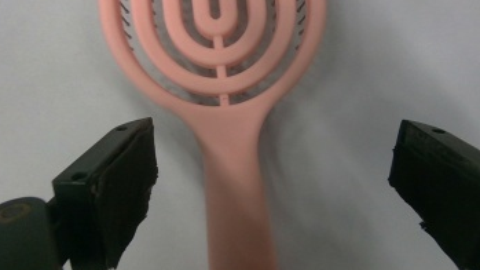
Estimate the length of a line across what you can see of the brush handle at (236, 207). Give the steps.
Real size: about 2.2 cm
Edges: (207, 209), (268, 205)
Apparent size = sqrt((268 - 207)^2 + (209 - 205)^2) = 61 px
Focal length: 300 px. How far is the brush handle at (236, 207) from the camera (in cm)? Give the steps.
Distance from the camera = focal length * real size / apparent size = 300 * 2.2 / 61 = 10.8 cm
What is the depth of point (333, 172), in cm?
13.1
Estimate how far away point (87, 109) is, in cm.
12.7
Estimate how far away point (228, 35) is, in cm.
10.2
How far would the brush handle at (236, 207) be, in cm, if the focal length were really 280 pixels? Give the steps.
Distance from the camera = focal length * real size / apparent size = 280 * 2.2 / 61 = 10.1 cm
